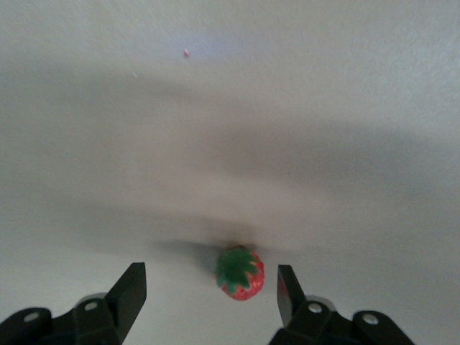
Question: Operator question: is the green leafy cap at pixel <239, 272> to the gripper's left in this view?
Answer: no

